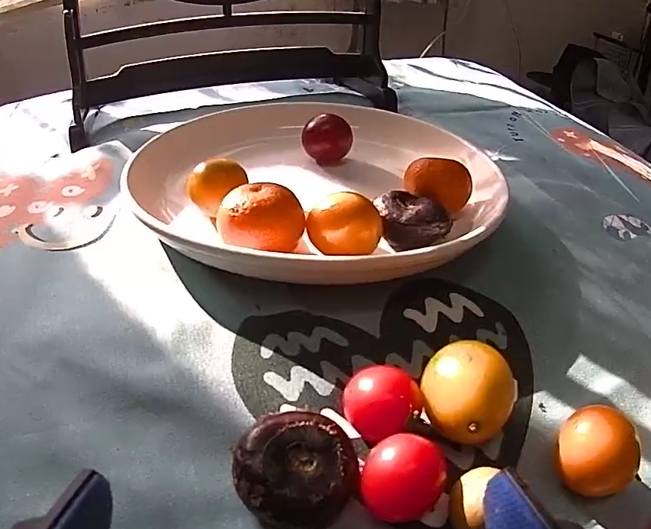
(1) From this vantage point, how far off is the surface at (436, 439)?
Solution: 17.5 cm
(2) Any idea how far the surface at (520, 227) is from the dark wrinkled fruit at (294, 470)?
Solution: 25.3 cm
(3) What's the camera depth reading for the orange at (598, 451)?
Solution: 14.1 cm
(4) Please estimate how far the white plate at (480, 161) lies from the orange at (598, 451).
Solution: 24.3 cm
